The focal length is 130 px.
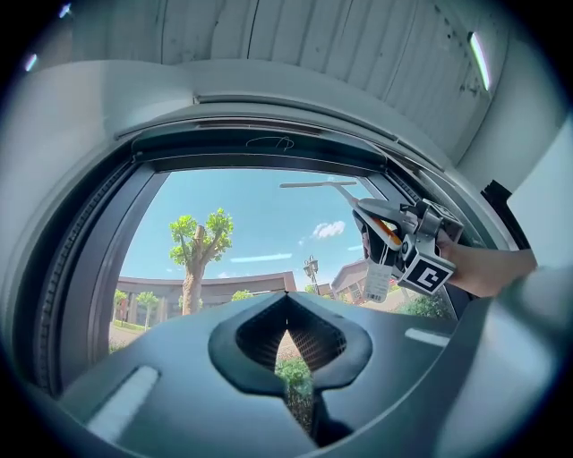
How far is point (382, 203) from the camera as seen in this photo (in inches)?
7.85

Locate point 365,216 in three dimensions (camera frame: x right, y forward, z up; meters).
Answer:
(0.138, 0.217, 0.017)

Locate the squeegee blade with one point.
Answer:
(314,184)

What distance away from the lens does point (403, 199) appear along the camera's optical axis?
13.56 inches

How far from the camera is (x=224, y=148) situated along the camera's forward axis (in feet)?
0.868

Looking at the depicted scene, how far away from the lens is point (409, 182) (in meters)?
0.342

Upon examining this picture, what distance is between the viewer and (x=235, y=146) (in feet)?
0.890

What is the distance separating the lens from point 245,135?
0.270 meters

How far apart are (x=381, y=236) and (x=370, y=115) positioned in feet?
4.497

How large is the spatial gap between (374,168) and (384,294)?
1.324 ft

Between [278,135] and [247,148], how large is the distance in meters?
0.081

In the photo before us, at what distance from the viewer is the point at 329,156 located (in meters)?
0.340

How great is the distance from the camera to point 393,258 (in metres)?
0.178

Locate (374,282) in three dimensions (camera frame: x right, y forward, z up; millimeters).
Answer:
(129, 170, -82)
